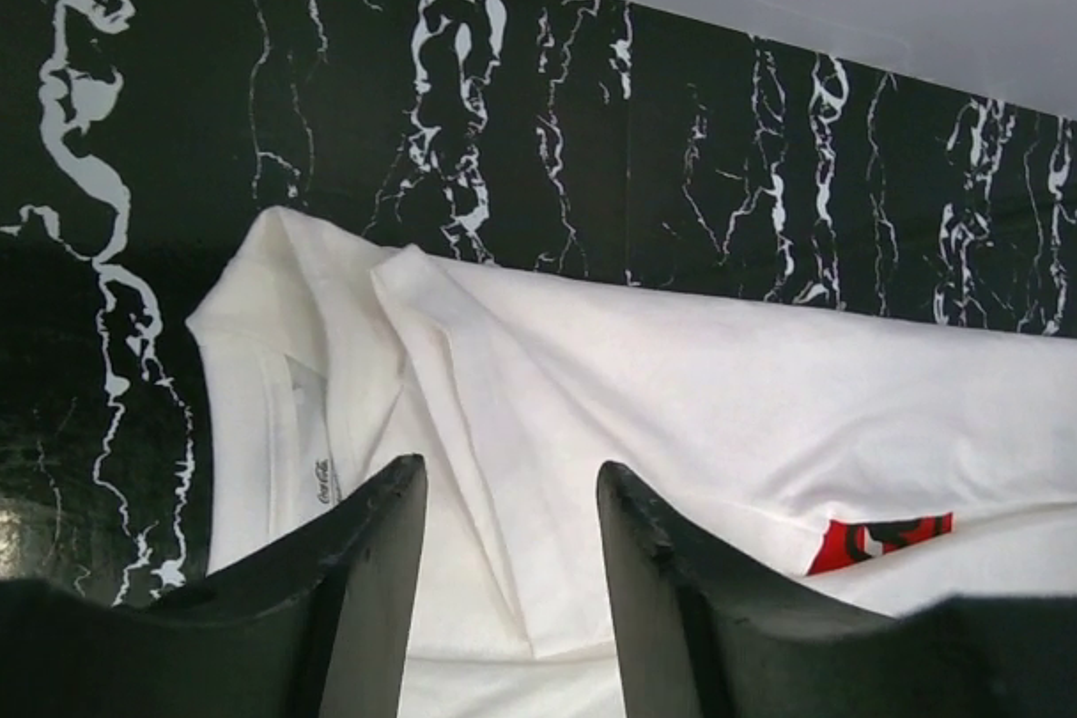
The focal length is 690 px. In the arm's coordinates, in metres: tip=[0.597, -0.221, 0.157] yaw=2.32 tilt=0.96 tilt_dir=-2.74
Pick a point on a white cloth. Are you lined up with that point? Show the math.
White cloth: at (778, 421)
Going straight down, the gripper lands at: (364, 443)
Gap right in the picture: about 0.209 m
Gap up in the picture: about 0.008 m
Picture right, in the arm's axes = (cos(yaw), sin(yaw)) = (cos(2.32), sin(2.32)) = (-0.681, 0.732)
Picture up, in the arm's axes = (-sin(yaw), cos(yaw)) = (-0.732, -0.681)
Move = gap right * picture right + gap up * picture up = 0.209 * (-0.681, 0.732) + 0.008 * (-0.732, -0.681) = (-0.148, 0.148) m
New position = tip + move = (0.597, -0.221) + (-0.148, 0.148) = (0.449, -0.073) m
Length of the move = sqrt((-0.148)^2 + 0.148^2) = 0.209 m
Lined up (within 0.02 m)? 0.209 >= 0.02, so no
